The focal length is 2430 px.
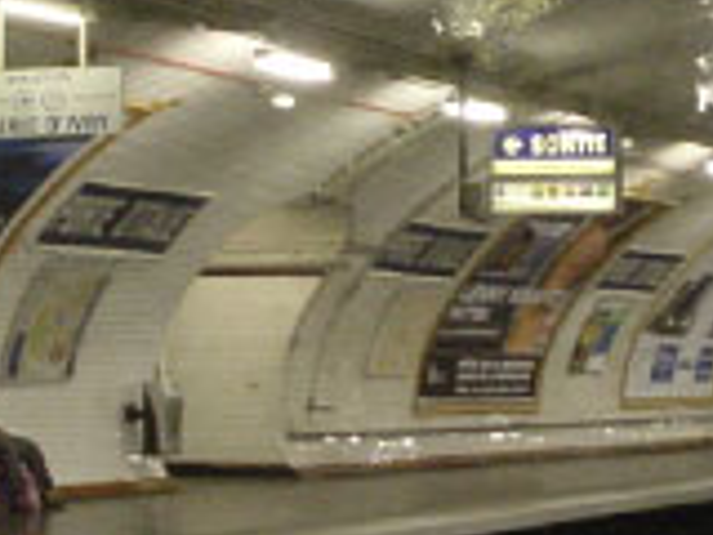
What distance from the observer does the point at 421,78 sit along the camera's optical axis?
1683cm

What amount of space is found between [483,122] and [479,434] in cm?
513

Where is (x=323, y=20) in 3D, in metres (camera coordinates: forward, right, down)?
(15.04, -0.20, -1.53)

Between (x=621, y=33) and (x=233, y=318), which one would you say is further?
(x=233, y=318)

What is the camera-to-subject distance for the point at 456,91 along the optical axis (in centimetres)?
1779

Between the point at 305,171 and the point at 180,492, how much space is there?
264 centimetres

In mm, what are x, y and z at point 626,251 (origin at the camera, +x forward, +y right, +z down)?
(24995, 2792, -160)

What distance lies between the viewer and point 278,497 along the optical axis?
17772 millimetres

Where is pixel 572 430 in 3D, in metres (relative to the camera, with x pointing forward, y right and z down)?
(25.88, 2.31, 1.74)

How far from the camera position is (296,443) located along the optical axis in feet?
69.4

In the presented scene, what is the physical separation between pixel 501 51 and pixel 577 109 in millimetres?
2646

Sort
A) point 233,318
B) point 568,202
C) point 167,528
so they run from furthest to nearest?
point 233,318 → point 568,202 → point 167,528

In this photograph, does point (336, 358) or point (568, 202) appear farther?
point (336, 358)

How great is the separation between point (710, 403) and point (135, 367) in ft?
42.0

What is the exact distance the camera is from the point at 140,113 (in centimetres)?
1617

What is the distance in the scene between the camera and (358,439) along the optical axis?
72.1ft

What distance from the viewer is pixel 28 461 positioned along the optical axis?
15800 mm

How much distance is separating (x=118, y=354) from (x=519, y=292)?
649cm

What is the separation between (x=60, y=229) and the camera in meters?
16.8

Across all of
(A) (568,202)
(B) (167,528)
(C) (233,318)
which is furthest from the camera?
(C) (233,318)

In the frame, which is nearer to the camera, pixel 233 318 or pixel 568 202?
pixel 568 202

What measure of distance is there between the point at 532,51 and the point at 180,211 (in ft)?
9.63

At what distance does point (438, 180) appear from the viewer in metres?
20.3
